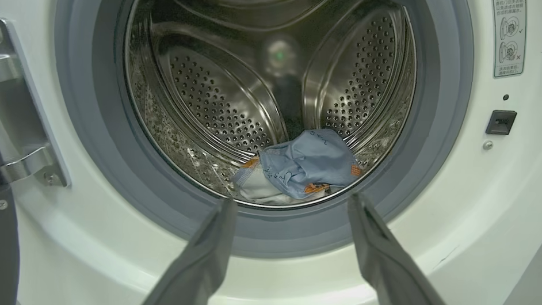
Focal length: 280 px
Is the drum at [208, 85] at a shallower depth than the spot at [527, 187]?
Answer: No.
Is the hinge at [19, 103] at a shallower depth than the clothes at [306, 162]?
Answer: Yes.
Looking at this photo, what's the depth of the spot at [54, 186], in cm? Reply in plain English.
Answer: The camera is separated from the spot at [54, 186] by 25.8 centimeters.
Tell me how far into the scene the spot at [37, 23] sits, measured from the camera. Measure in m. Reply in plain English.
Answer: Along the camera's viewing axis, the spot at [37, 23] is 0.197 meters out.
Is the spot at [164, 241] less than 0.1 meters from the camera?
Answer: No.
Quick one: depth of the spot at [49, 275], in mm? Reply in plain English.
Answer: The spot at [49, 275] has a depth from the camera of 290 millimeters.
